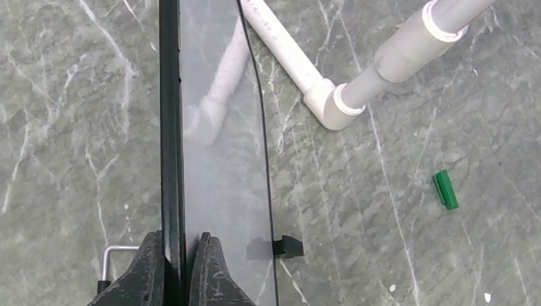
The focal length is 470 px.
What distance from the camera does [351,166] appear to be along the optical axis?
0.495 m

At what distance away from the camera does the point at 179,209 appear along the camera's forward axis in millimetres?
123

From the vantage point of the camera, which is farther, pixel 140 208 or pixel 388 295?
pixel 388 295

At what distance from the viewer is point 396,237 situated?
48.3cm

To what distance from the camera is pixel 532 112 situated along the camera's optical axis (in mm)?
606

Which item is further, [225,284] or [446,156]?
[446,156]

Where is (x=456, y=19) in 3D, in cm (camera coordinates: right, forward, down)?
(12.1, 33.6, -8.7)

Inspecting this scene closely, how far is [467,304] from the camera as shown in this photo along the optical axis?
482 millimetres

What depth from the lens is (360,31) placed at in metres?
0.564

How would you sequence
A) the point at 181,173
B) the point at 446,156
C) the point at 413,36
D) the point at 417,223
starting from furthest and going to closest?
1. the point at 446,156
2. the point at 417,223
3. the point at 413,36
4. the point at 181,173

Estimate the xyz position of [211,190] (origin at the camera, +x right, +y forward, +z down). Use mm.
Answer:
(-21, 166, 13)

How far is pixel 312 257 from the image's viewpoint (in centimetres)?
44.4

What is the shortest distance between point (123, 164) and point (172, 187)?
30.9 cm

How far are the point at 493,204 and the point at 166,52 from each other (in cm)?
48.8

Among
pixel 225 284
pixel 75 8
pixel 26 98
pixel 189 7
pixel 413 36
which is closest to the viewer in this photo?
pixel 225 284

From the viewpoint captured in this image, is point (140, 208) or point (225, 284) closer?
point (225, 284)

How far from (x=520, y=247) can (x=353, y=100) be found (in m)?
0.256

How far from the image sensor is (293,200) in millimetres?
459

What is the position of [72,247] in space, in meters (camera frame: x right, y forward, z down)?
(-0.167, 0.375, 0.080)

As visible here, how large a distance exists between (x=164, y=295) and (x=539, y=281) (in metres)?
0.536

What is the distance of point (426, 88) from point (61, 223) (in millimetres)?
419

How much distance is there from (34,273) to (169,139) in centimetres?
29.8

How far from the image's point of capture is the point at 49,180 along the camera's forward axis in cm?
38.8
